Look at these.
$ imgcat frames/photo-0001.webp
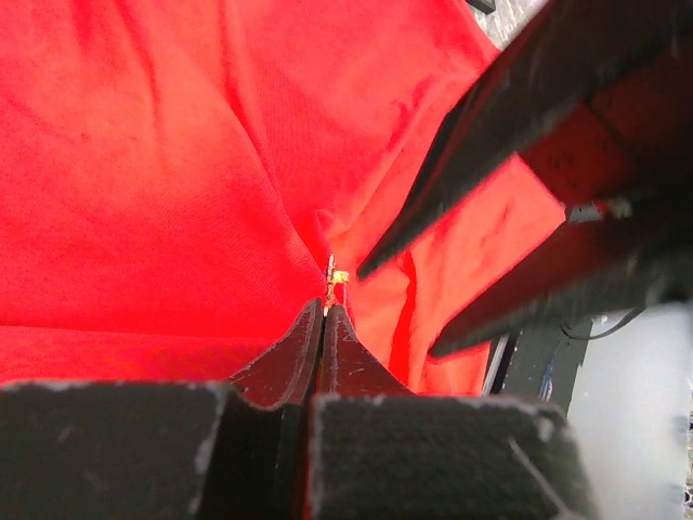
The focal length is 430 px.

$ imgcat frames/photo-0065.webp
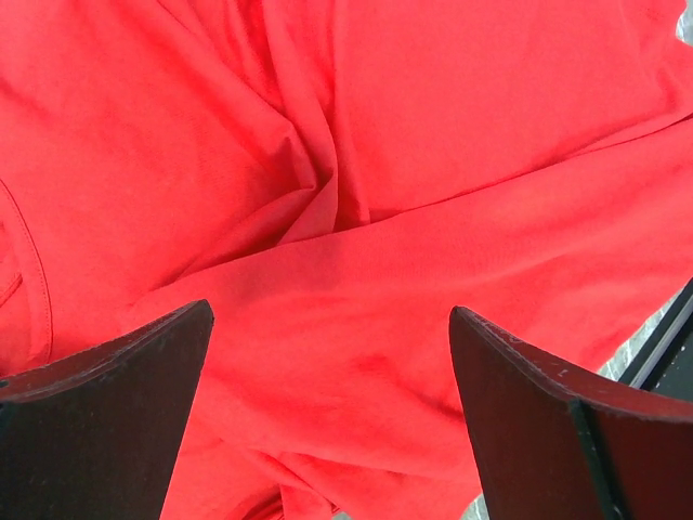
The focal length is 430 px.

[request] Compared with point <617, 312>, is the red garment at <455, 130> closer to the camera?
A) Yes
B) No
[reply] A
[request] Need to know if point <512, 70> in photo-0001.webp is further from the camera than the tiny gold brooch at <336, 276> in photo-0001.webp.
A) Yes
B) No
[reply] B
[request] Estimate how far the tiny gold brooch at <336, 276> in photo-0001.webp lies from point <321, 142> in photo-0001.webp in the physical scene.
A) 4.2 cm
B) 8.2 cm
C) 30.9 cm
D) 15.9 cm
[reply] D
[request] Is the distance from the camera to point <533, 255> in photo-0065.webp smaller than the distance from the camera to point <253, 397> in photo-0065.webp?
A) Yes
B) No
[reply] B
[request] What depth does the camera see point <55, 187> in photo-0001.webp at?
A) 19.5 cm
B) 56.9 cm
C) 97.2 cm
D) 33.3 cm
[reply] A
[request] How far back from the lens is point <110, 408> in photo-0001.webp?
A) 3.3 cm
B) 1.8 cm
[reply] A
